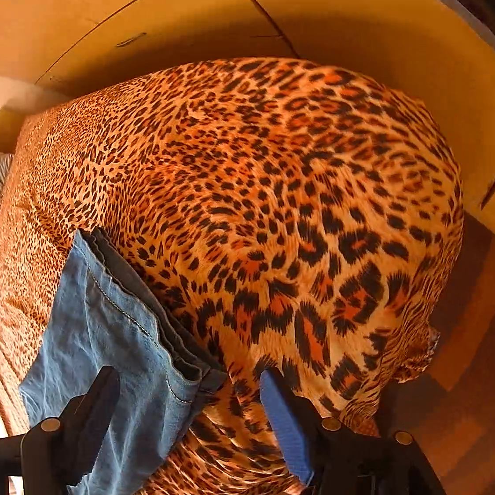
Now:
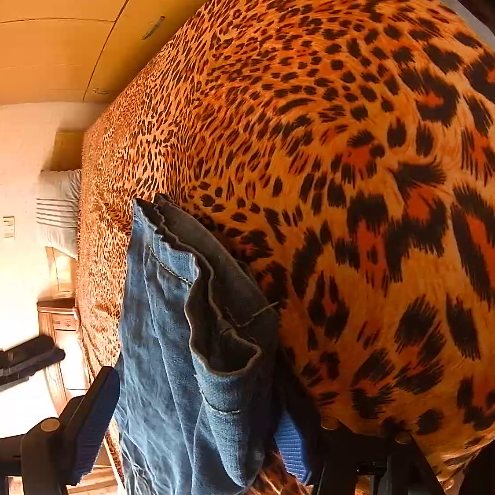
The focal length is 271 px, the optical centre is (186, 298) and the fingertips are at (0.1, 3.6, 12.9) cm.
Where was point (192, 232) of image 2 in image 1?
[132, 282]
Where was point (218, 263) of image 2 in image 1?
[157, 312]
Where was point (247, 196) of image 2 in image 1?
[170, 260]
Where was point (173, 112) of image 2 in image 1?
[126, 157]
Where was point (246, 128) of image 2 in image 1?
[183, 209]
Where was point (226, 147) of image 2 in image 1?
[164, 216]
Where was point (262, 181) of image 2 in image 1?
[184, 255]
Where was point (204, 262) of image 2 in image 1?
[149, 309]
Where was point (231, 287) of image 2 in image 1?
[169, 331]
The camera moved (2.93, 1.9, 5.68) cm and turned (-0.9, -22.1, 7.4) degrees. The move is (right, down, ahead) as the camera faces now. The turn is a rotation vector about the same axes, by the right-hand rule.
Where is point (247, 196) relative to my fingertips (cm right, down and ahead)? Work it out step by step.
Same point in image 1: (170, 260)
Lens distortion: too large to triangulate
Depth by eye ≈ 12.7 cm
Right of the camera ≈ 3.0 cm
Down from the camera ≈ -5.1 cm
Offset = (right, down, depth) - fingertips = (3.0, -5.1, 12.7) - (0.1, 3.6, 12.9) = (2.9, -8.7, -0.2) cm
Between the fingers? no
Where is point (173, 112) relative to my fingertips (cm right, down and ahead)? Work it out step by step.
Same point in image 1: (126, 157)
Lens distortion: too large to triangulate
Depth by eye ≈ 20.6 cm
Right of the camera ≈ -1.2 cm
Down from the camera ≈ -17.1 cm
Offset = (right, down, depth) - fingertips = (-1.2, -17.1, 20.6) - (0.1, 3.6, 12.9) = (-1.3, -20.7, 7.7) cm
Between the fingers? no
